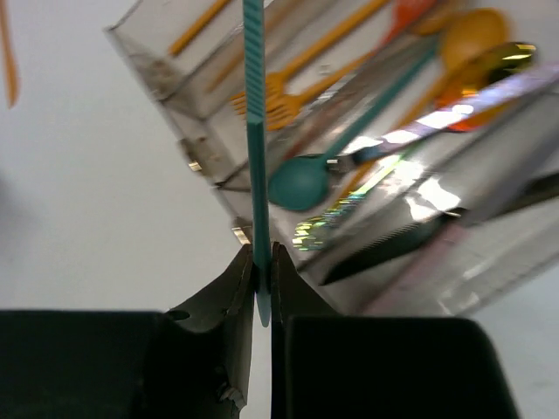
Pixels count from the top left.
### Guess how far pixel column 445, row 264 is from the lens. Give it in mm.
Roughly 254 millimeters.

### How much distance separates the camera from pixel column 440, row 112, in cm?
23.3 centimeters, roughly.

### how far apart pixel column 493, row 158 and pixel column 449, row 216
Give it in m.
They're about 0.052 meters apart.

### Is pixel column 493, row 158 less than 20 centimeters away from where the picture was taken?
No

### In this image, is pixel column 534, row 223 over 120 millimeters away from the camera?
Yes

